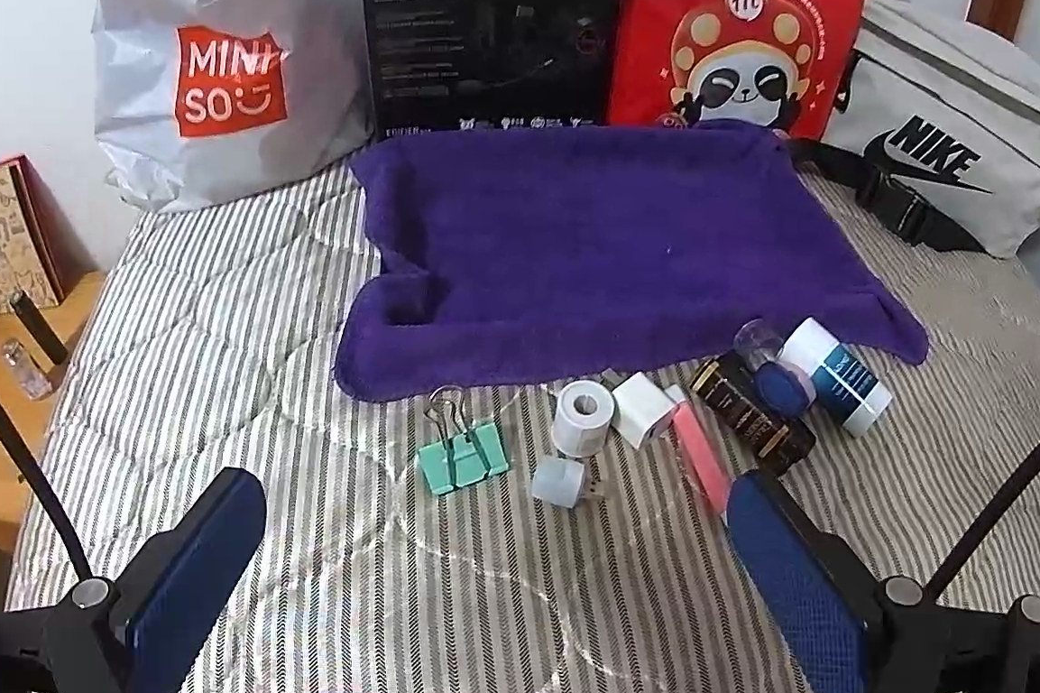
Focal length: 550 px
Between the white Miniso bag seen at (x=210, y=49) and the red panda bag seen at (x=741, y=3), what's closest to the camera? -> white Miniso bag
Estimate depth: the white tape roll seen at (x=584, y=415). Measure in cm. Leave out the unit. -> 27.9
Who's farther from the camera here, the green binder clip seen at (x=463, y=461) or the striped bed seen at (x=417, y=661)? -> green binder clip
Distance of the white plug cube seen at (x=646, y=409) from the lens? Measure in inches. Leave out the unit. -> 10.7
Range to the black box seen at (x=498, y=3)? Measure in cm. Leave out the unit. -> 38.9
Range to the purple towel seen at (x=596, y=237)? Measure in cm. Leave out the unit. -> 39.1
